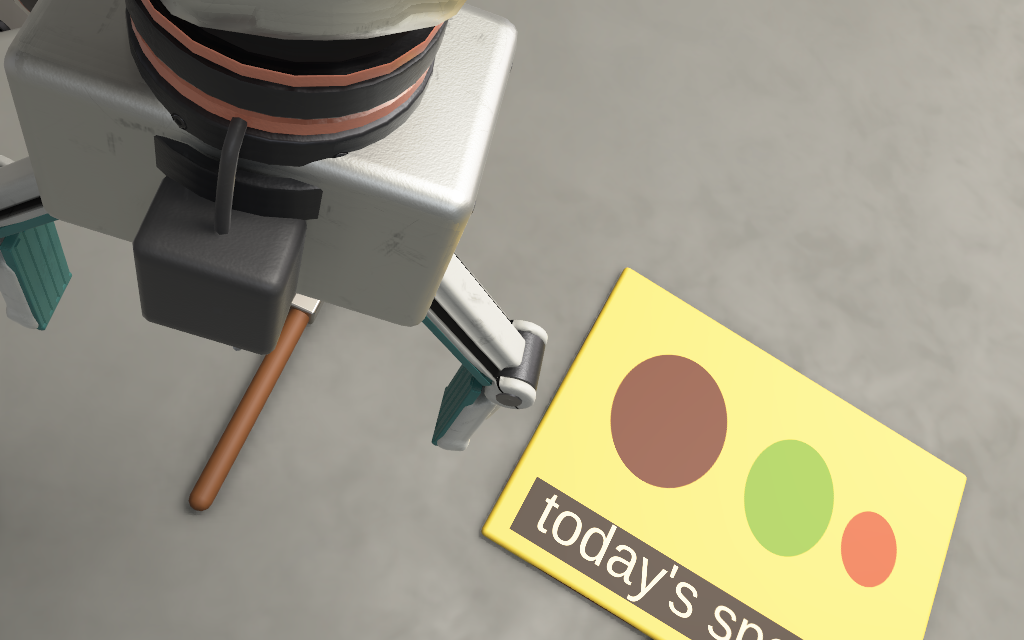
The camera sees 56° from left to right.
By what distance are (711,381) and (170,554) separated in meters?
0.326

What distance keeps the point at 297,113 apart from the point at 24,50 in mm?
57

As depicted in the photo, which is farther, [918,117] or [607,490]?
[918,117]

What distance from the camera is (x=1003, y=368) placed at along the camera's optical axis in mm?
671

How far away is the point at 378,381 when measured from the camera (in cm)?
54.5

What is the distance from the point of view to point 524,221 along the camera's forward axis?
61.5 centimetres

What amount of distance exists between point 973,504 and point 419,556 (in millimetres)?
363

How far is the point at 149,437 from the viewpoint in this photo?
0.499 metres

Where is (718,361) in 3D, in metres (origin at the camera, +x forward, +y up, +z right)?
(0.604, -0.026, 0.130)

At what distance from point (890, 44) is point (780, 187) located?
196mm

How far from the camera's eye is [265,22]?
160 millimetres

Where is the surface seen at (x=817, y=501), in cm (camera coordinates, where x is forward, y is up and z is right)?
(58.2, -11.0, 18.5)

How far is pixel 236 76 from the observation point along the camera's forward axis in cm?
17.3

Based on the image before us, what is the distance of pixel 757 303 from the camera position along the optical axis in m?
0.637

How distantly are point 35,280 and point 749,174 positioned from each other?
1.628 ft

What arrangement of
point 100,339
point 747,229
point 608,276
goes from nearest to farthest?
point 100,339
point 608,276
point 747,229

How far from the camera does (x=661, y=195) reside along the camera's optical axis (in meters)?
0.653

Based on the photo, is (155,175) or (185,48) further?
(155,175)

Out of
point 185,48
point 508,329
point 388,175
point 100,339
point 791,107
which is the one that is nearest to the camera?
point 185,48

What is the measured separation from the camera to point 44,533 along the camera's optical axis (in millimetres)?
467

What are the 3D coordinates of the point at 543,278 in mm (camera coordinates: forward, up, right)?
(601, 26, 20)

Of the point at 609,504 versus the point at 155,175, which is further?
the point at 609,504

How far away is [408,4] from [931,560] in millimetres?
541
